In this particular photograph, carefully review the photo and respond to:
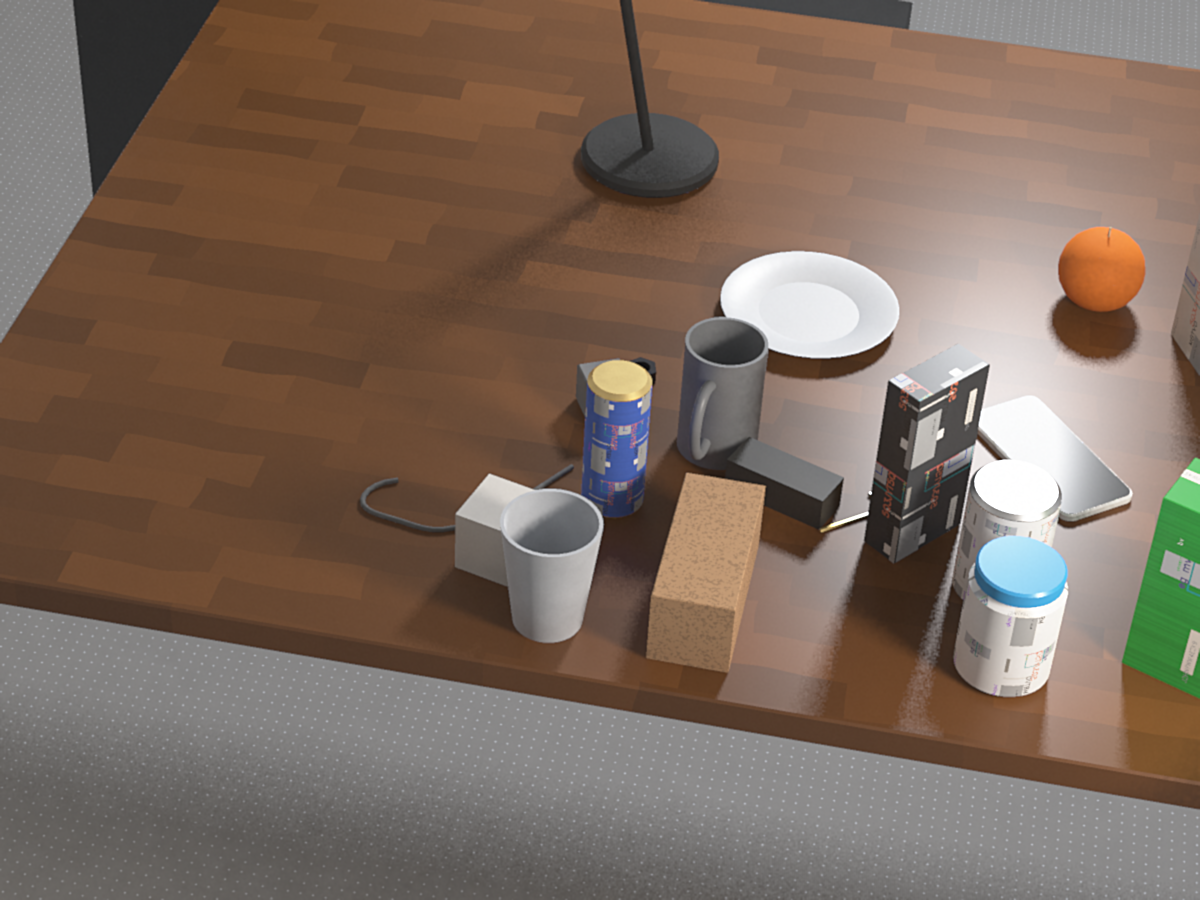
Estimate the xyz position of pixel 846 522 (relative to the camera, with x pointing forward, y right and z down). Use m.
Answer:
(2.094, 0.209, 0.061)

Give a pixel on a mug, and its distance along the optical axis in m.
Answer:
[720, 389], 2.088 m

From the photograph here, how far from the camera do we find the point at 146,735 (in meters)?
3.104

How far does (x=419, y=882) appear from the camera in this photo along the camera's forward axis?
294.1 cm

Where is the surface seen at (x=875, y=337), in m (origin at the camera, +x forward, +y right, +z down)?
(2.280, 0.254, -0.104)

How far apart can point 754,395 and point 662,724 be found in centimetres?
112.8

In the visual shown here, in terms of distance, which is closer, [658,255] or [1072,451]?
[1072,451]

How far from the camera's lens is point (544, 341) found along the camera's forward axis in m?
2.274

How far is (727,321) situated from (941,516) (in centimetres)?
24.9

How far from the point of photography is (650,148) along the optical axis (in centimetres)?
249.4

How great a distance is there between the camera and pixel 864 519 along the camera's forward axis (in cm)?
210.2

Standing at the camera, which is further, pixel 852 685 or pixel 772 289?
pixel 772 289

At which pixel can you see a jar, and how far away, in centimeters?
(1011,616), 188.4 centimeters

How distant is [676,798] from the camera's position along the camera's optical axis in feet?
10.049

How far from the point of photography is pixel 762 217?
244.7 cm

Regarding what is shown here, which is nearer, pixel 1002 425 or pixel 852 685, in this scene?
pixel 852 685

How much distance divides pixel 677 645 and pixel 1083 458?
450 mm

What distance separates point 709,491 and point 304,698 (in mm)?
1274

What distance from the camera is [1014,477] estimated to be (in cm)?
198.2
